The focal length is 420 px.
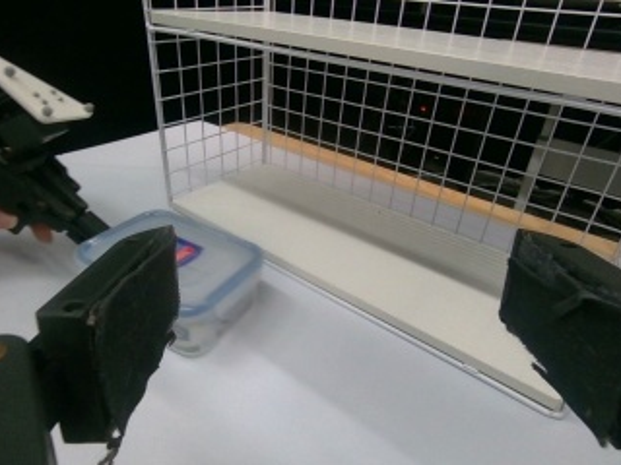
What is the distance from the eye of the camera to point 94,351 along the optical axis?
0.062m

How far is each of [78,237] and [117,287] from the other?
0.318 meters

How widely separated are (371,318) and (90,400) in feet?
0.943

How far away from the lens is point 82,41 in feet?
2.785

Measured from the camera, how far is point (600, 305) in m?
0.070

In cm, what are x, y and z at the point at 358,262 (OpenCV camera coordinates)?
(4.3, 2.7, 38.3)

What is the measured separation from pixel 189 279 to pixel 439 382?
0.185m

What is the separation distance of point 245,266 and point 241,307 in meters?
0.048

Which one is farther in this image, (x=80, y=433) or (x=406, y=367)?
(x=406, y=367)

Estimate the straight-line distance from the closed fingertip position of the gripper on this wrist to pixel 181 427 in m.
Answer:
0.190

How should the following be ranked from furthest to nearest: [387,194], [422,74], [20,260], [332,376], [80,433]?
[387,194]
[20,260]
[332,376]
[422,74]
[80,433]

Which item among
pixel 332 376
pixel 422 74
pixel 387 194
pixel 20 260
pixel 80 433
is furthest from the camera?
pixel 387 194

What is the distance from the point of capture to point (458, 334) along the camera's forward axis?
0.313 metres

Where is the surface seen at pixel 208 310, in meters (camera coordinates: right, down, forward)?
(-0.065, 0.050, 0.267)

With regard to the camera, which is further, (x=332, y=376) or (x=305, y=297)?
(x=305, y=297)

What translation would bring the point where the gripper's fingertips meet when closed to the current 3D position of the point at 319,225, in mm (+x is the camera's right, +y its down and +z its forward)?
(3, -13, 321)

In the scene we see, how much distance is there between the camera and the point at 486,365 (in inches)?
11.42

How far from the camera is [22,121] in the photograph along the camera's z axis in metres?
0.302

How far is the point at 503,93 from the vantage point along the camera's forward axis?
0.236 meters

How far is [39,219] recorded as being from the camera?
1.051 feet

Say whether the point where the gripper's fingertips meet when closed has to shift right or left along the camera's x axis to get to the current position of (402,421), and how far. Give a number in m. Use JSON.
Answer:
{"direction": "right", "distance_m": 0.051}

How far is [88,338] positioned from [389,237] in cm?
37.9

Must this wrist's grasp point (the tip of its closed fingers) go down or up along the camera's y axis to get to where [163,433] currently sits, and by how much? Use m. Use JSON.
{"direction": "down", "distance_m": 0.110}

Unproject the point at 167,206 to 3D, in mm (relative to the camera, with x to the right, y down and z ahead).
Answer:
(-162, -30, 474)

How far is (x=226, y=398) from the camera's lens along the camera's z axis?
0.265 metres

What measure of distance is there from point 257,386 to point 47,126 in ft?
0.816
